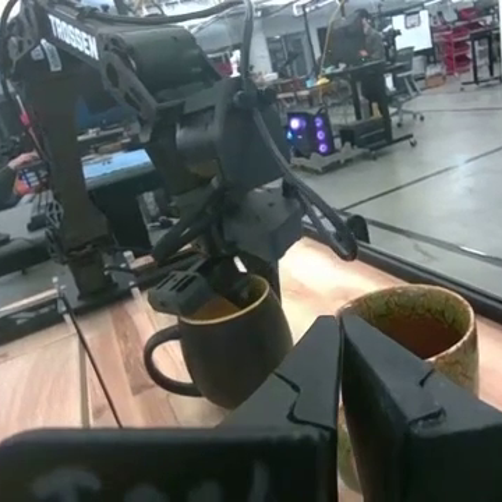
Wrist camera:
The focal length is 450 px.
* **required lateral move for the black mug:** left
* **the black mug up/down from approach axis (gripper frame):** down: 146 millimeters
* **lens-to-black mug distance:** 379 millimeters
